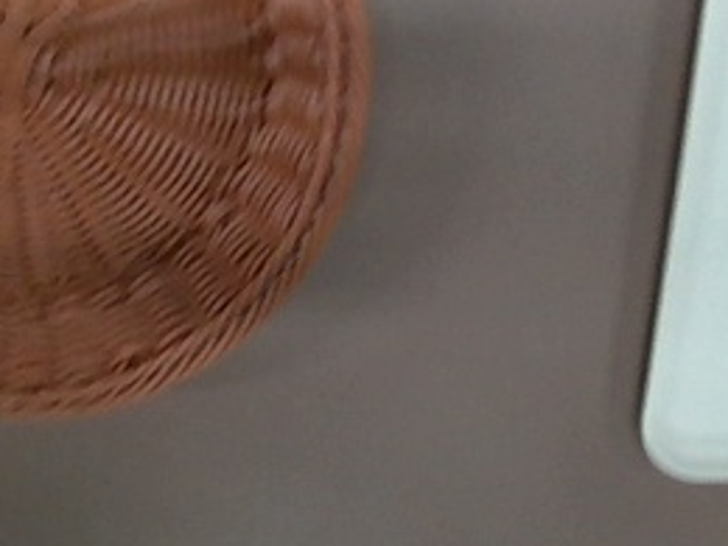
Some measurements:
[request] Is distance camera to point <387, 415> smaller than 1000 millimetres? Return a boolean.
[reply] true
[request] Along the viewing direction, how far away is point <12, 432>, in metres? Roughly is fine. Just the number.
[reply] 0.52
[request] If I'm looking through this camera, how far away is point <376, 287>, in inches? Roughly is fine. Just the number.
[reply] 20
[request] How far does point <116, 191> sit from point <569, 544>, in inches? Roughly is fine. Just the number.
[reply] 12
